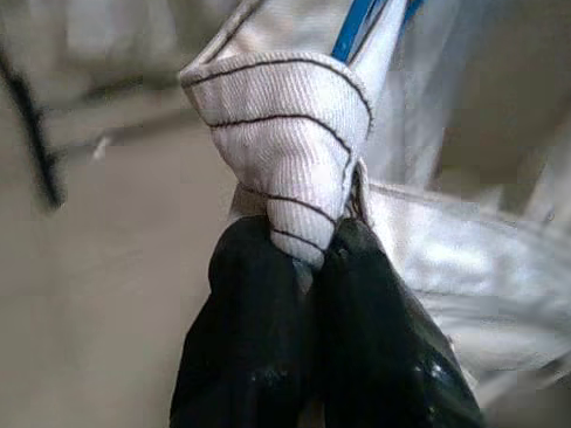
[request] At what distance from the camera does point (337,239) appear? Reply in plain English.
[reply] The distance between the camera and point (337,239) comes out to 7.1 centimeters.
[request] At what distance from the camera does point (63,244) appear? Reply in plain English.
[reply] The distance between the camera and point (63,244) comes out to 86.6 centimeters.
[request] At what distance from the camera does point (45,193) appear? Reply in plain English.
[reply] The distance between the camera and point (45,193) comes out to 91.1 centimeters.
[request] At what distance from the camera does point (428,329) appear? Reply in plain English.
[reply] The distance between the camera and point (428,329) comes out to 6.4 centimeters.
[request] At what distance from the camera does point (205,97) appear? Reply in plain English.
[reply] The distance between the camera and point (205,97) comes out to 8.1 centimeters.
